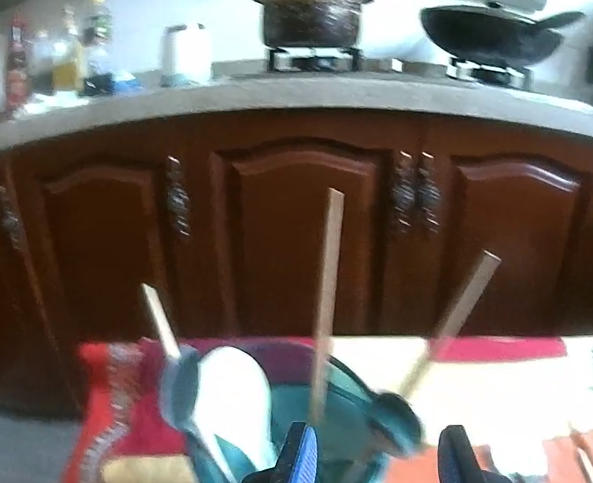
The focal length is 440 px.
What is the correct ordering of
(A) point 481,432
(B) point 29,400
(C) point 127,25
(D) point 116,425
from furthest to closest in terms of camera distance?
(C) point 127,25, (B) point 29,400, (D) point 116,425, (A) point 481,432

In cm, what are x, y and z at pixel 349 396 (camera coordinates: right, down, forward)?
(3.3, 9.8, 26.9)

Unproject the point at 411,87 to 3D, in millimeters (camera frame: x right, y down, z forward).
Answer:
(171, -253, 666)

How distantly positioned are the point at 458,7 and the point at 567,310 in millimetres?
693

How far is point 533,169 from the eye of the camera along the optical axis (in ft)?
2.35

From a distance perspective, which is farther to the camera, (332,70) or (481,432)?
(332,70)

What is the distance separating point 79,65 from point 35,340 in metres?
0.65

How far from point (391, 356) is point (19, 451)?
1.12 m

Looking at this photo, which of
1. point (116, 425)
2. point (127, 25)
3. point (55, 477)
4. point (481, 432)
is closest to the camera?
point (481, 432)

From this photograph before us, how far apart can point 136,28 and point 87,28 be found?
36.3 cm

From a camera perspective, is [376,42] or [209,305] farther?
[376,42]

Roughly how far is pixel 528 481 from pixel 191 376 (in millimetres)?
301

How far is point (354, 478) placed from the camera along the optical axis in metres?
0.22

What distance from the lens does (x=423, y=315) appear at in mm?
850

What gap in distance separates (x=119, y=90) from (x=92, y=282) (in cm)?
45.3

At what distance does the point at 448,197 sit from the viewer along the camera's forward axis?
75.2 cm

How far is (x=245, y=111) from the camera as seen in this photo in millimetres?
714

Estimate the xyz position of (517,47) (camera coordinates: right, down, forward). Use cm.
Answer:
(42.6, -42.7, 77.6)

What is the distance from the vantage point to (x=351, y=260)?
32.05 inches

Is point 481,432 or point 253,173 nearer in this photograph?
point 481,432

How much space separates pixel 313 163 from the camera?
0.75 meters

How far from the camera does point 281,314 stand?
34.23 inches

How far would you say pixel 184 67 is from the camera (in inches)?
33.17
